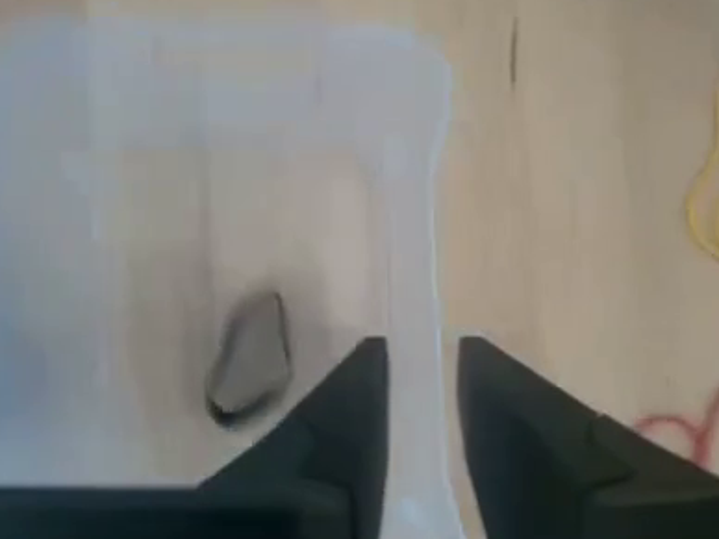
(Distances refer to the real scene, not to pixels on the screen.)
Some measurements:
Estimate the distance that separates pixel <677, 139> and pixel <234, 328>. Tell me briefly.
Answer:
As the crow flies, pixel <677, 139> to pixel <234, 328> is 0.218 metres.
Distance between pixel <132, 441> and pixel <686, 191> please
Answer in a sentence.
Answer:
Taking depth into account, pixel <132, 441> and pixel <686, 191> are 0.265 metres apart.
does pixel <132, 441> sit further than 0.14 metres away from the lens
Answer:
yep
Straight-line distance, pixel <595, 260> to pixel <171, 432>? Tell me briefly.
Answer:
The distance separating pixel <595, 260> and pixel <171, 432> is roughly 0.195 metres.
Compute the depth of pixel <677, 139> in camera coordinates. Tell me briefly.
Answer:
The depth of pixel <677, 139> is 0.280 metres.
